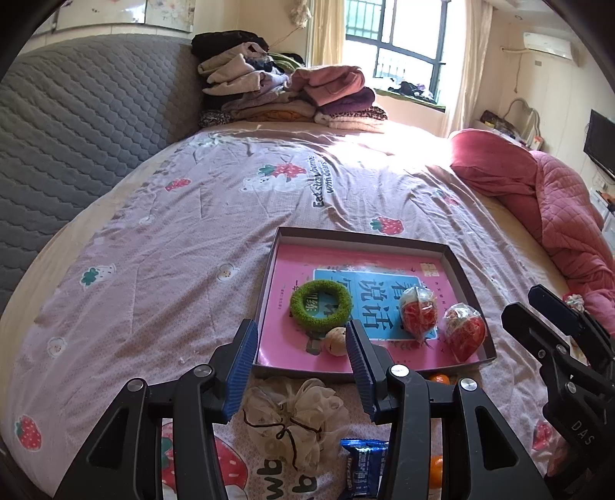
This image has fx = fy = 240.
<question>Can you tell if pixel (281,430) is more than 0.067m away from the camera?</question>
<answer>Yes</answer>
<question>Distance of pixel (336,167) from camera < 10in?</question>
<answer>No</answer>
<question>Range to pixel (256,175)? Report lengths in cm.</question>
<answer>Around 53.0cm</answer>
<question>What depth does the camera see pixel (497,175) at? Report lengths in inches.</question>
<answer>Around 22.9in</answer>
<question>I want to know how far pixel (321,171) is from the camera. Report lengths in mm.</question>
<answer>Around 570mm</answer>
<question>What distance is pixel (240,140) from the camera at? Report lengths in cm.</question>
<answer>Around 71.7cm</answer>
